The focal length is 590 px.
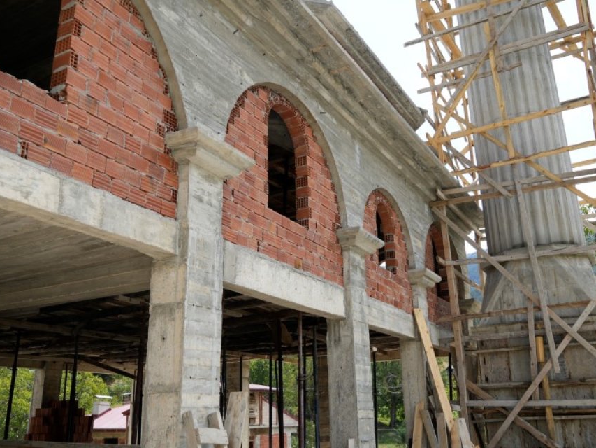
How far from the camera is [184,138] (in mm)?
5480

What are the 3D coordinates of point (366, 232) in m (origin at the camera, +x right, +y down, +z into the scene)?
(0.99, 0.13, 8.64)

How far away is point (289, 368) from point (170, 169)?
151ft

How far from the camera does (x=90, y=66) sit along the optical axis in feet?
16.4

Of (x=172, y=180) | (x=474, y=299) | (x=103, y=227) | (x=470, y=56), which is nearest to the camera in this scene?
(x=103, y=227)

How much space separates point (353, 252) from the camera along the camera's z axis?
8.66 meters

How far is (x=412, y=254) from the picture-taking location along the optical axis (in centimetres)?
1120

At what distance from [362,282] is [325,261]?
1.00m

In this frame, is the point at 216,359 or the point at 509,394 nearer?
the point at 216,359

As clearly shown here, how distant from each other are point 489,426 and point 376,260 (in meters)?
3.87

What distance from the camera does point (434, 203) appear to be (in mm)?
12541

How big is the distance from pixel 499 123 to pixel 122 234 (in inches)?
323

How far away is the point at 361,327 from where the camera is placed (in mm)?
8493

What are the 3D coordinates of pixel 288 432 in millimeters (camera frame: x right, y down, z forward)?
(-469, 10667, 30499)

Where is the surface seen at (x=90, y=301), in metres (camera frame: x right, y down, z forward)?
(-3.08, 1.15, 8.82)

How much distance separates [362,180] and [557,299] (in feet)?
14.5

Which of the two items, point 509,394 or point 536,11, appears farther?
point 536,11

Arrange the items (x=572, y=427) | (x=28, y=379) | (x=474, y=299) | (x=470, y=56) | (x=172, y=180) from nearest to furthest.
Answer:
(x=172, y=180) < (x=572, y=427) < (x=470, y=56) < (x=474, y=299) < (x=28, y=379)

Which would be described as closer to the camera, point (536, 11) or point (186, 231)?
point (186, 231)

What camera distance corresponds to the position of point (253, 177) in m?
6.75

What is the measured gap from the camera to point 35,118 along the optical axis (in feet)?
14.4

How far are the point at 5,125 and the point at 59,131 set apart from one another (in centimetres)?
46

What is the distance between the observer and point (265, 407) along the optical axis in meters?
34.2
